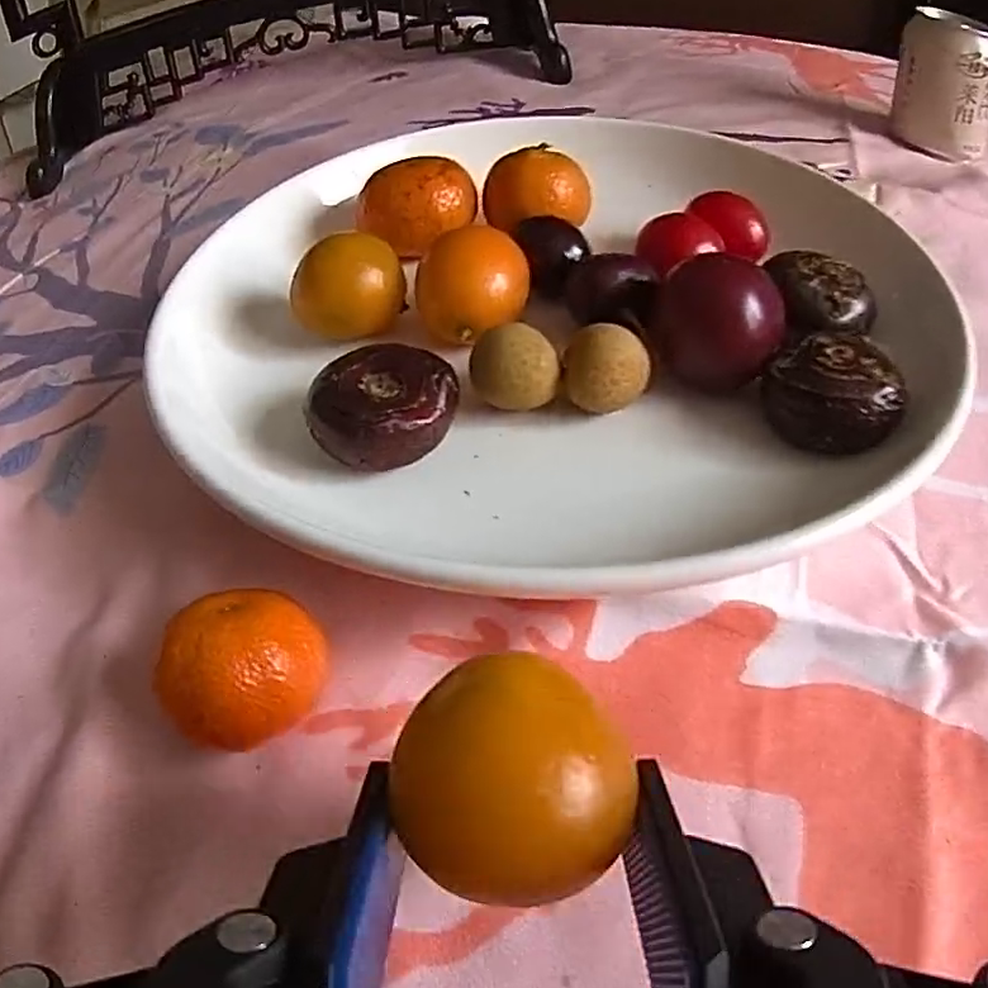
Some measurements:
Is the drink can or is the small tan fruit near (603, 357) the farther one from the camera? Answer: the drink can
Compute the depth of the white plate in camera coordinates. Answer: 20.0 cm
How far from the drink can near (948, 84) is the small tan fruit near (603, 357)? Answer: 34.6 cm
